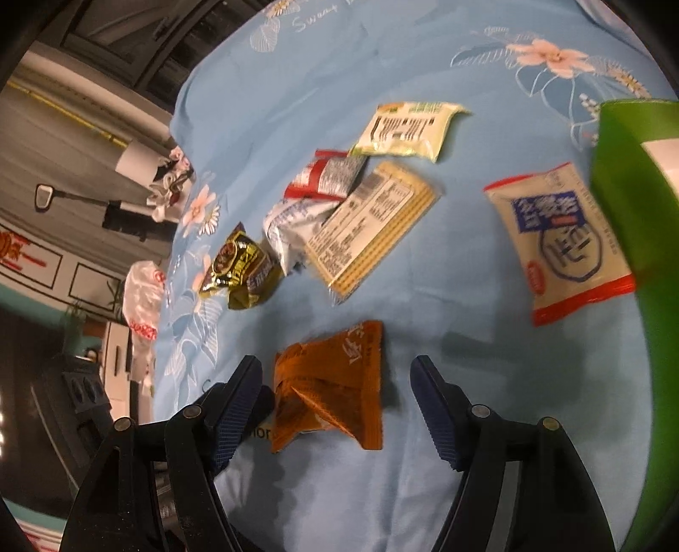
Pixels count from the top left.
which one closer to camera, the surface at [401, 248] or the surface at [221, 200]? surface at [401, 248]
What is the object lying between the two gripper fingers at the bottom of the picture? An orange-brown wrapped snack packet
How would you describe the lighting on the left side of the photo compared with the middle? The left side is noticeably darker than the middle of the photo.
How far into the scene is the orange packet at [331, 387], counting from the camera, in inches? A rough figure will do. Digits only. 5
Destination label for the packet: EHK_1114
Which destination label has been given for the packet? The destination label given for the packet is EHK_1114.
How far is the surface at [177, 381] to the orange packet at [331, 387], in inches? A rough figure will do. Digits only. 11
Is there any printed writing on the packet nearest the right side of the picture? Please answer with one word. Yes
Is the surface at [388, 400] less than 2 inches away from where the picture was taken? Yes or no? No.
